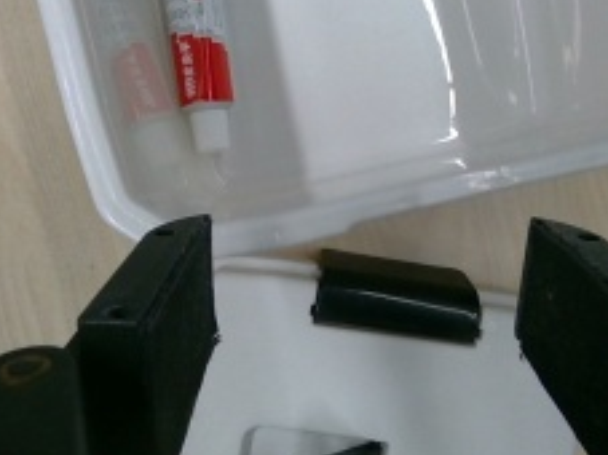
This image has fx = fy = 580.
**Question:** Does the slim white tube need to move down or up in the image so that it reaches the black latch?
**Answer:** down

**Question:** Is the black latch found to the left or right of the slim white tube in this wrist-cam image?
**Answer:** right

